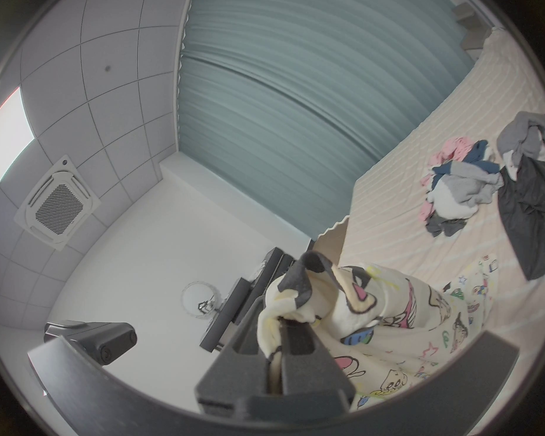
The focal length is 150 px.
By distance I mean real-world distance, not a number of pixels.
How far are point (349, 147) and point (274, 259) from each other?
1722mm

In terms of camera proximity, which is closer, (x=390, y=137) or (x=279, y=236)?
(x=390, y=137)

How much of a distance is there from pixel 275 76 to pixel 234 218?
6.113 feet

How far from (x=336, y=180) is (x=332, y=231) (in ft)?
2.77

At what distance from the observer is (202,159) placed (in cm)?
231.6

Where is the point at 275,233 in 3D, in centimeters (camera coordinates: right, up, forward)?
(4.9, -24.4, 235.5)

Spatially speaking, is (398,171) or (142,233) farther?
(142,233)

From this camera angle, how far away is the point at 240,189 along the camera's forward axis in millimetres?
2438

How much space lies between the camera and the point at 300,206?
2.18 metres

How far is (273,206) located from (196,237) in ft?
4.36

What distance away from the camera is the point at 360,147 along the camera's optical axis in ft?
4.10

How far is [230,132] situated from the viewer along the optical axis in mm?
1753

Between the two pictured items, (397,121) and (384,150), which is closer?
(397,121)

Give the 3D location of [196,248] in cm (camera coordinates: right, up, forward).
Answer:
(-116.6, -46.9, 216.4)

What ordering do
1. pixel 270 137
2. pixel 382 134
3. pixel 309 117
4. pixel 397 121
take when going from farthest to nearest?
pixel 270 137
pixel 309 117
pixel 382 134
pixel 397 121

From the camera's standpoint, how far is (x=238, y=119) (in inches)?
61.47

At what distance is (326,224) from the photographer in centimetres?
220.5

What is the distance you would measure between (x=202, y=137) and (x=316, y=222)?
7.051ft

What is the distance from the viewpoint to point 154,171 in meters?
2.17

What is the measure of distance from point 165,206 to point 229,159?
4.530ft

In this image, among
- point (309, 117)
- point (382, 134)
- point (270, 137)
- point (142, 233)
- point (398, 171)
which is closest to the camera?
point (398, 171)

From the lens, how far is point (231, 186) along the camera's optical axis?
2.45 metres

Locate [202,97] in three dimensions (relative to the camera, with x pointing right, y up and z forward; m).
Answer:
(-0.877, 1.514, 1.490)
